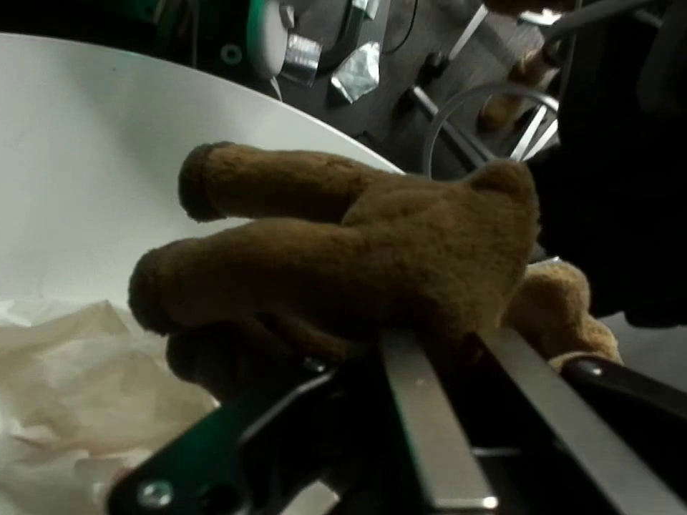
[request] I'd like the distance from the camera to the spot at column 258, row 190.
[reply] 14.1 centimeters.
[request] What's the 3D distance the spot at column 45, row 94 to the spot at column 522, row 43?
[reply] 173.3 centimeters.
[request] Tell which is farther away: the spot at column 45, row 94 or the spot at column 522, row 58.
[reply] The spot at column 522, row 58.
